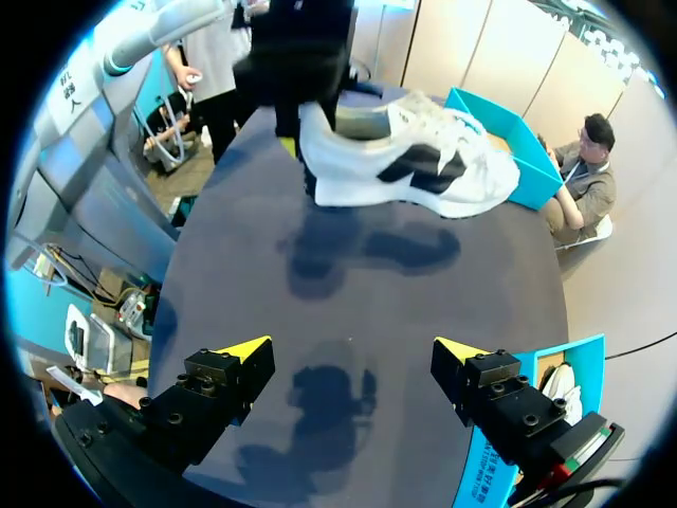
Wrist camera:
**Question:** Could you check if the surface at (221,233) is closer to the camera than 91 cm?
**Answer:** Yes

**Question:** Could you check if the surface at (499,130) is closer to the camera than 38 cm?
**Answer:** No

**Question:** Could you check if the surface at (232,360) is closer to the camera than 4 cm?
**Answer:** No

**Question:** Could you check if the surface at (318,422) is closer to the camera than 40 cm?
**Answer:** Yes

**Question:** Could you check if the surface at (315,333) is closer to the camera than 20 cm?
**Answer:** No

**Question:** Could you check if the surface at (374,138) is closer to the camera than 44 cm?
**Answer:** Yes

